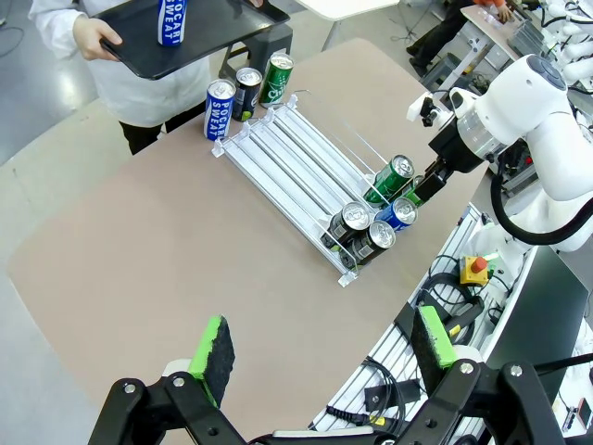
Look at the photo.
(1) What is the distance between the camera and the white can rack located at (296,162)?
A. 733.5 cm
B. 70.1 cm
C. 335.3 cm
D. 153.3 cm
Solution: B
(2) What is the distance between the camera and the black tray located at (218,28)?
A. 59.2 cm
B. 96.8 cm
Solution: A
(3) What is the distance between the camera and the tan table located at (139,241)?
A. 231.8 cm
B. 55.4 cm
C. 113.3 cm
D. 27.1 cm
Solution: B
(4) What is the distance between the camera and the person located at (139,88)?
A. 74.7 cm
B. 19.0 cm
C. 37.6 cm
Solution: A
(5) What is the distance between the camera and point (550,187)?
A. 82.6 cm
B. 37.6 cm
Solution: B
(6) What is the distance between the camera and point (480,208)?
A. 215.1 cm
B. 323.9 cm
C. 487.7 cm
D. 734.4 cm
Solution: A
